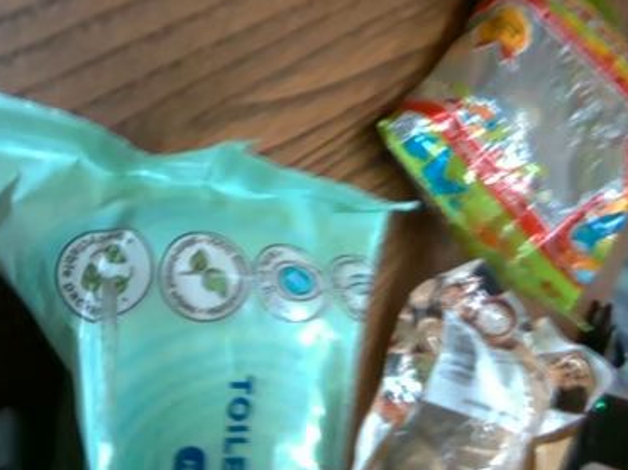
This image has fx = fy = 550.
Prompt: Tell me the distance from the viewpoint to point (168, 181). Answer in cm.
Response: 9.1

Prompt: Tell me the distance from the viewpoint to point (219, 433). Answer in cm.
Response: 8.8

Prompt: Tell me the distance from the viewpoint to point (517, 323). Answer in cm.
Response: 24.4

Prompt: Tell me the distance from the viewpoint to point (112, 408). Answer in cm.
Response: 8.0

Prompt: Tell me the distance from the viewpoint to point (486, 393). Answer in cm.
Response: 22.5

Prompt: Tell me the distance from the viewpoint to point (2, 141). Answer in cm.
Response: 8.1

